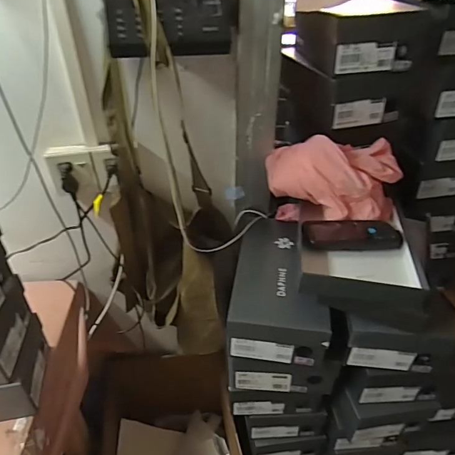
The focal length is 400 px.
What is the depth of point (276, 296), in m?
0.70
